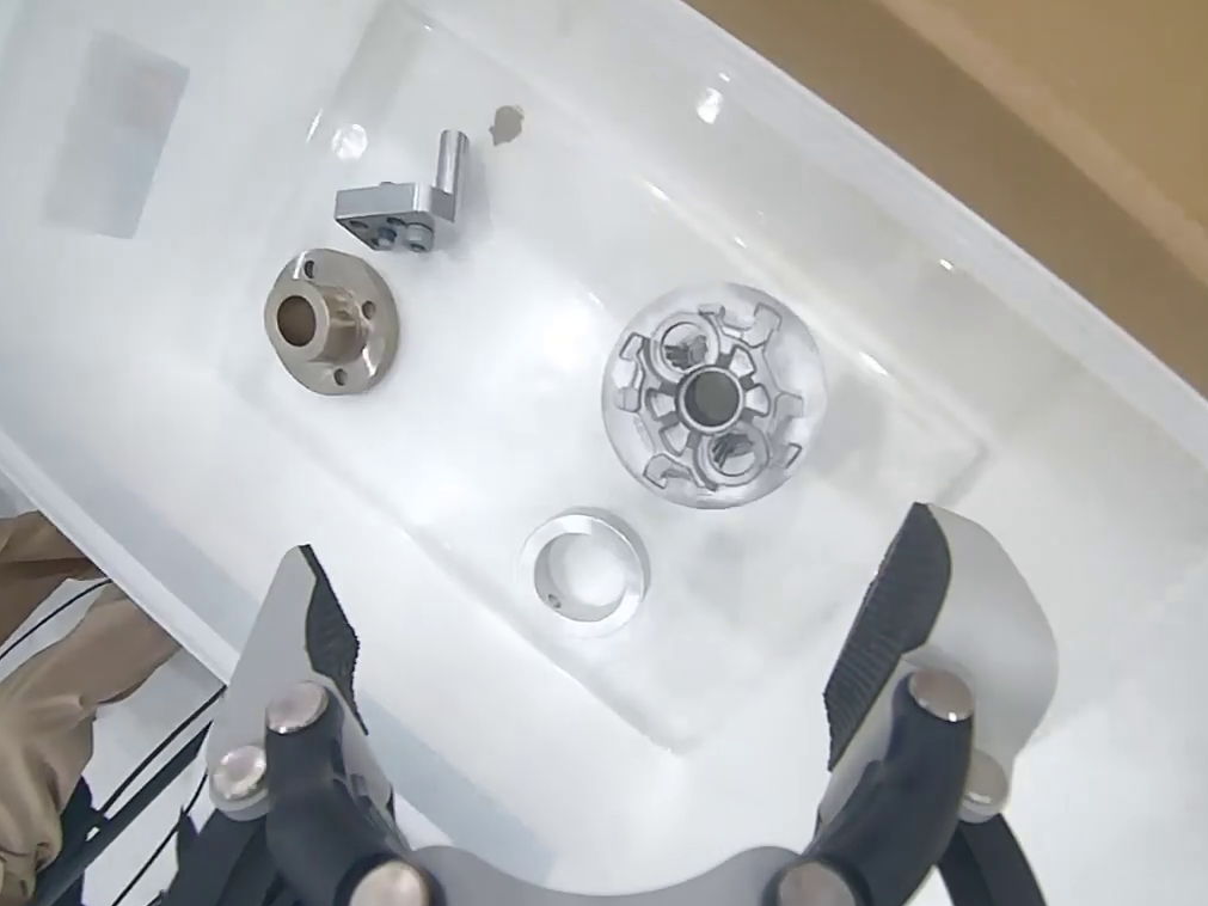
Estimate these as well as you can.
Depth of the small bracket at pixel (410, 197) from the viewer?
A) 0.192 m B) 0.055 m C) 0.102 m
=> A) 0.192 m
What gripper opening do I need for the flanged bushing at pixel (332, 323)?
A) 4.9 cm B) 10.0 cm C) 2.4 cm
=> A) 4.9 cm
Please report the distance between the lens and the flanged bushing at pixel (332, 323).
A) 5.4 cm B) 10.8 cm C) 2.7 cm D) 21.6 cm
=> D) 21.6 cm
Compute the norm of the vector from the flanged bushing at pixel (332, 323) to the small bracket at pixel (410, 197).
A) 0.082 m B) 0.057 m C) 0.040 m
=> B) 0.057 m
